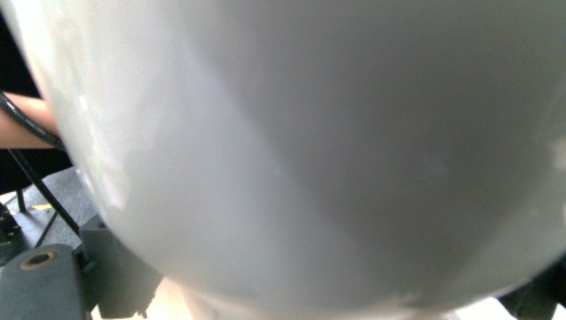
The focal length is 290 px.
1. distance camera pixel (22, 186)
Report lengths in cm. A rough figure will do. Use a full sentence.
Seen from the camera, pixel (22, 186) lies at a depth of 129 cm.
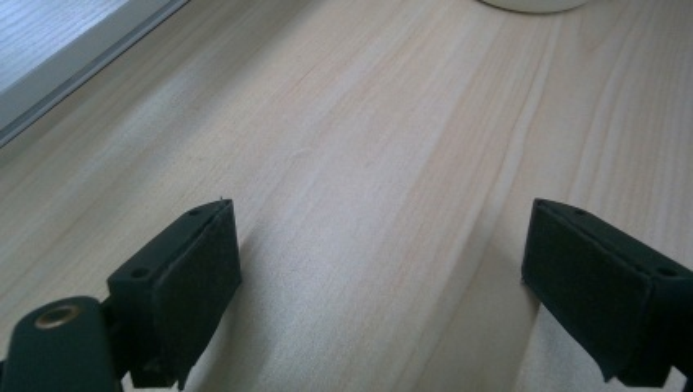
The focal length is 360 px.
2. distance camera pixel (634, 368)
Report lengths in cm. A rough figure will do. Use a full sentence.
Seen from the camera, pixel (634, 368) lies at a depth of 7 cm.
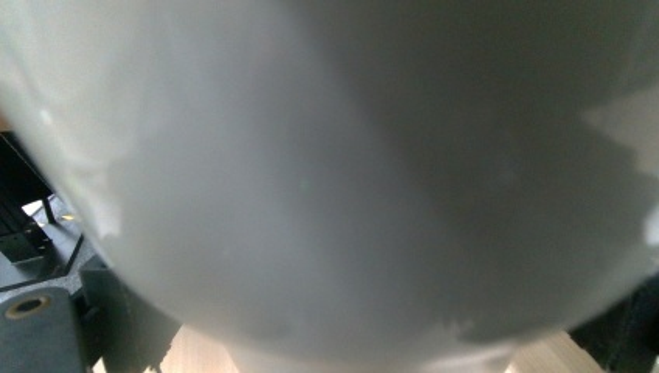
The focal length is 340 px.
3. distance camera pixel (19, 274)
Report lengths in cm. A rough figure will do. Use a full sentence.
Seen from the camera, pixel (19, 274) lies at a depth of 113 cm.
